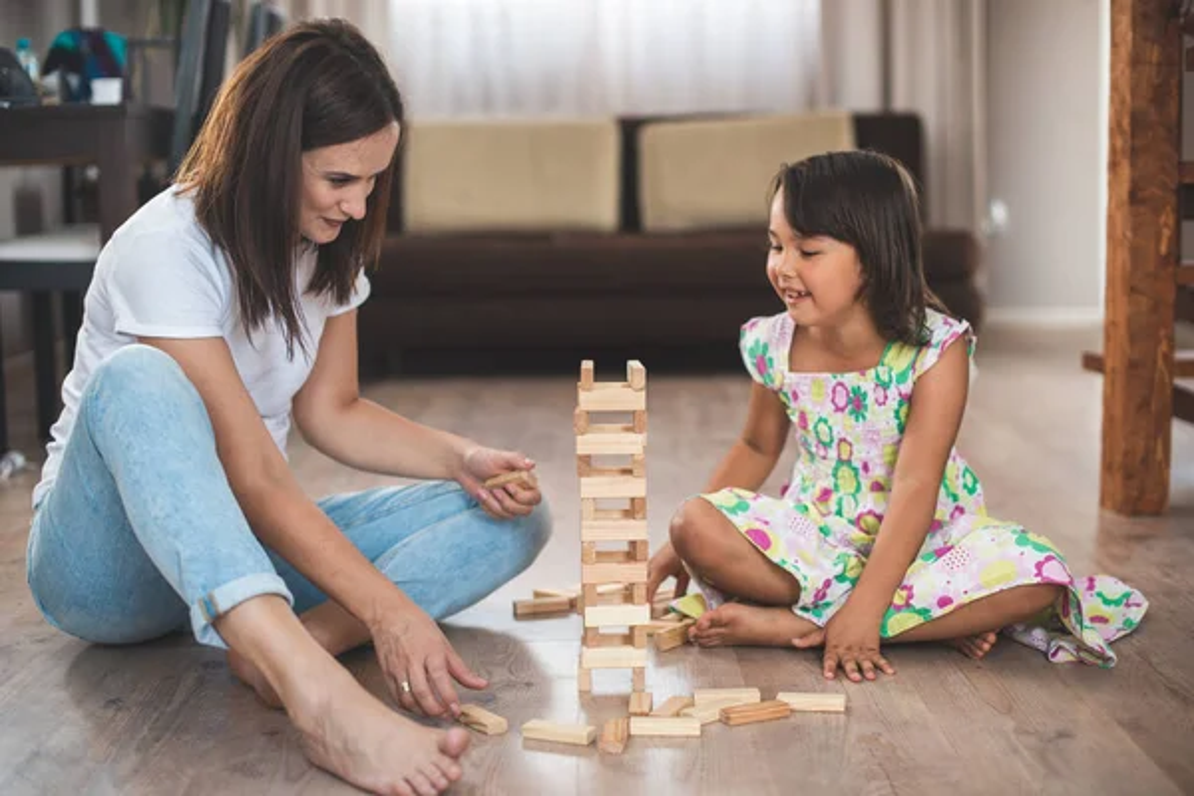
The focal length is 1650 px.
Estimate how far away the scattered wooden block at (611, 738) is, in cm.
152.7
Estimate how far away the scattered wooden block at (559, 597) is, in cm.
203.7
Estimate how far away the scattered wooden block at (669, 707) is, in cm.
160.9
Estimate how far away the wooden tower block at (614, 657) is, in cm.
164.1
